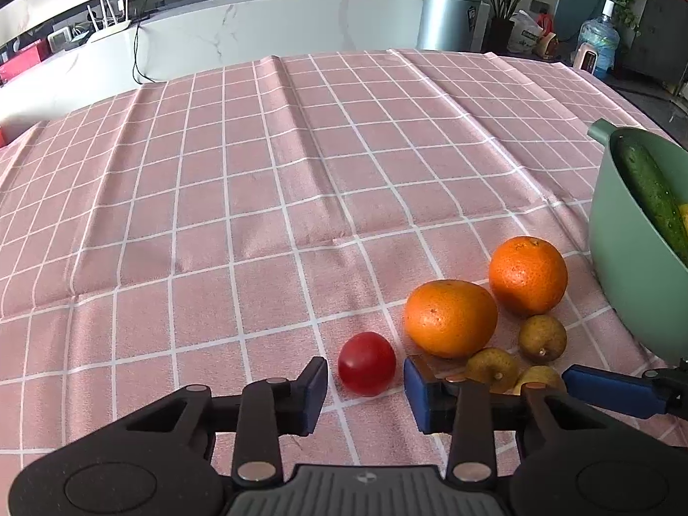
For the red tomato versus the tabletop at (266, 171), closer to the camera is the red tomato.
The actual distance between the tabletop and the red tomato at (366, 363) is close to 17 cm.
